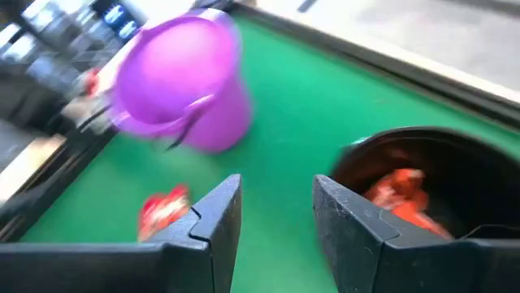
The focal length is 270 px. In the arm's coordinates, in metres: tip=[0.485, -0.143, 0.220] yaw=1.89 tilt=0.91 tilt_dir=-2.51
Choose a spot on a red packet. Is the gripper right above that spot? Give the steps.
Red packet: pixel (165, 207)
Spot straight below the gripper: (341, 249)
Error right in the picture ≈ -0.226 m
Error up in the picture ≈ 0.059 m
Picture right, in the arm's axes = (cos(yaw), sin(yaw)) = (cos(1.89), sin(1.89)) = (-0.314, 0.949)
Picture up, in the arm's axes = (-sin(yaw), cos(yaw)) = (-0.949, -0.314)
Move = error right × picture right + error up × picture up = -0.226 × (-0.314, 0.949) + 0.059 × (-0.949, -0.314) = (0.015, -0.233) m
New position = tip + move = (0.485, -0.143) + (0.015, -0.233) = (0.500, -0.376) m
Length of the move = √(0.015² + (-0.233)²) = 0.233 m
Lined up (within 0.02 m)? 0.233 ≥ 0.02, so no
